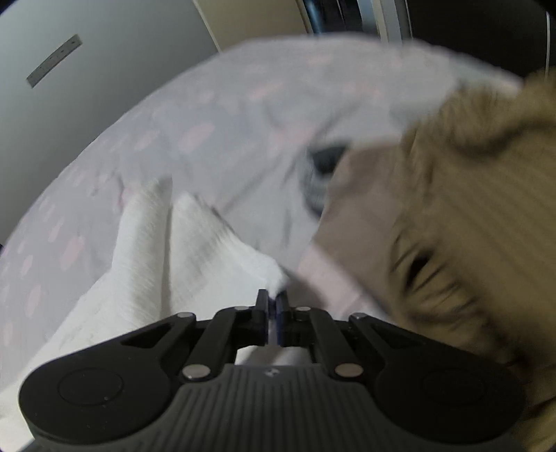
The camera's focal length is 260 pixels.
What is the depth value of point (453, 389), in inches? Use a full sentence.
From where the picture was taken, point (453, 389) is about 1.6 inches away.
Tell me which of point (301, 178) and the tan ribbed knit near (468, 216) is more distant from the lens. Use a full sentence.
In terms of distance to the camera, between point (301, 178) and the tan ribbed knit near (468, 216) the larger belongs to point (301, 178).
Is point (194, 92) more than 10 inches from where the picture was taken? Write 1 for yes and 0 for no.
1
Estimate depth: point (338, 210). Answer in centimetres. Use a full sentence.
Point (338, 210) lies at roughly 19.6 centimetres from the camera.
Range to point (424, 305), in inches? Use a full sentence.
From the lens, point (424, 305) is about 4.3 inches away.
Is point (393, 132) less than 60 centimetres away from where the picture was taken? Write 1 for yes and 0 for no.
1
